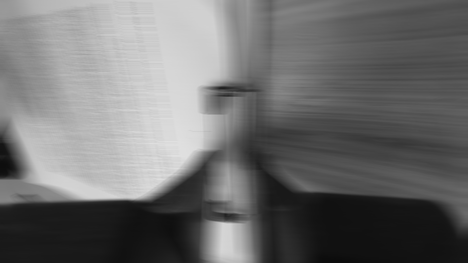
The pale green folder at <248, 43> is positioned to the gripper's right.
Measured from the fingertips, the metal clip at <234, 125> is 24 millimeters away.
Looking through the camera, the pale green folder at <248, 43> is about 127 millimeters away.
